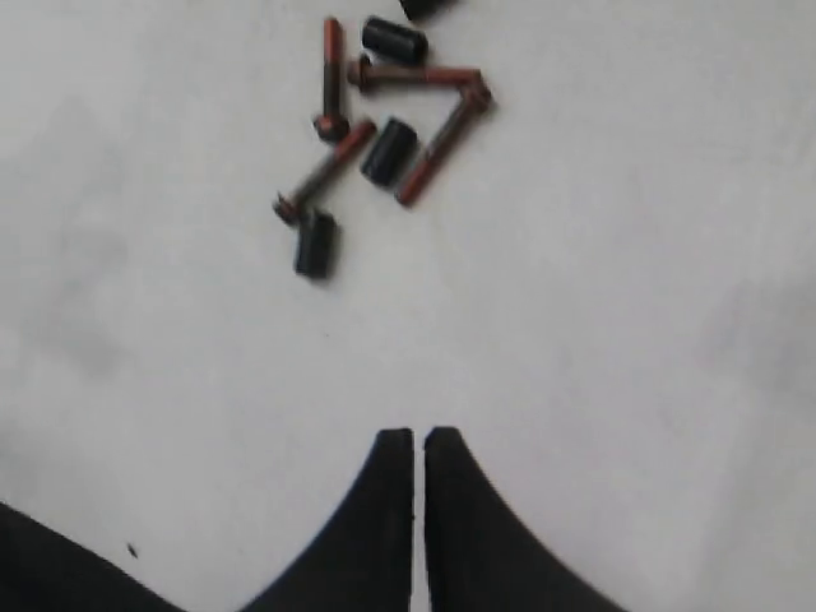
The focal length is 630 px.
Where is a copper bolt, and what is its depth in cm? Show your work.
Location: (364, 75)
Edges: (346, 70), (463, 86)
Apparent size = sqrt((463 - 346)^2 + (86 - 70)^2) = 118 px
Actual size: about 6.6 cm
Depth = focal length * actual size / apparent size = 630 * 6.6 / 118 = 35.2 cm
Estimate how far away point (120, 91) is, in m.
0.423
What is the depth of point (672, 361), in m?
0.287
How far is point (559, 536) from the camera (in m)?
0.289
